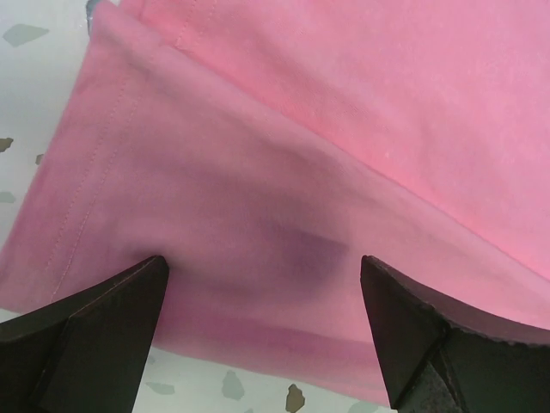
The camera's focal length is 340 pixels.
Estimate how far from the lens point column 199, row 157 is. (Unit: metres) 0.144 m.
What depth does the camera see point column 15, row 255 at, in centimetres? 13.9 cm.
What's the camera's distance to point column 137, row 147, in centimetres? 13.8 cm.
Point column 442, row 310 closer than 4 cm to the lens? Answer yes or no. No.
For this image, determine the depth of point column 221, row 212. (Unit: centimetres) 15.1 cm.
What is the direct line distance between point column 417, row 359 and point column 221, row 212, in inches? 3.8 in.
